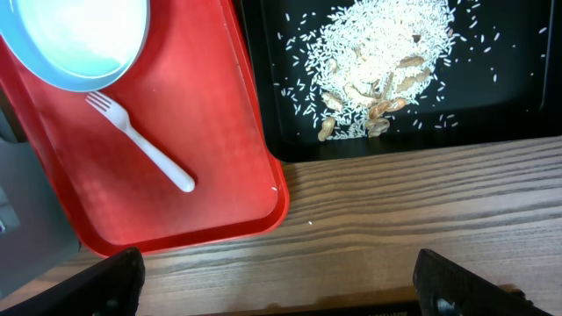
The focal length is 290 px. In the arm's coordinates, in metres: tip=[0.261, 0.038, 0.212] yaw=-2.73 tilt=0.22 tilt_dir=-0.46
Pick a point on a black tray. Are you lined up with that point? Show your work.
Black tray: pixel (506, 110)
Where the gripper would land: (308, 137)
Offset right in the picture ≈ 0.185 m
Offset up in the picture ≈ 0.033 m
Picture right, in the arm's axes = (cos(yaw), sin(yaw)) = (cos(-2.73), sin(-2.73)) = (-0.916, -0.400)
Picture up, in the arm's axes = (-sin(yaw), cos(yaw)) = (0.400, -0.916)
Move = offset right × picture right + offset up × picture up = 0.185 × (-0.916, -0.400) + 0.033 × (0.400, -0.916) = (-0.156, -0.104) m
Target = tip + move = (0.261, 0.038) + (-0.156, -0.104) = (0.105, -0.066) m
Length of the move = √((-0.156)² + (-0.104)²) = 0.187 m
Lined up (within 0.02 m)? 0.187 ≥ 0.02, so no
